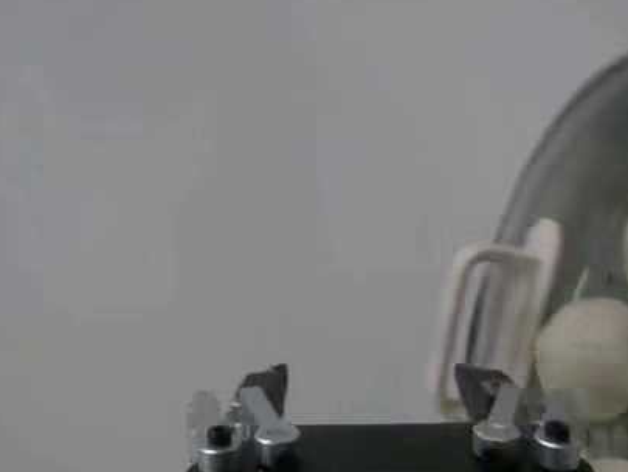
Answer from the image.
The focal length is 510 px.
Q: Please report the distance between the lens and the spot at 560,39.
A: 0.549 meters.
Q: Work out how far the spot at 560,39 is from the spot at 42,152.
A: 0.573 meters.
Q: How far is the spot at 20,409 from where the picture was taken?
A: 0.563 meters.
Q: What's the camera's distance to the spot at 179,370?
A: 0.553 meters.
Q: What is the distance between the spot at 238,191 and the spot at 360,412, measured point to point?
A: 0.274 meters.
Q: depth from camera for the spot at 307,177
A: 0.549 meters.
Q: What's the distance from my viewpoint to the spot at 360,412?
A: 0.552 meters.
Q: Straight-line distance, the spot at 179,370 to the spot at 307,177?
A: 0.249 meters.
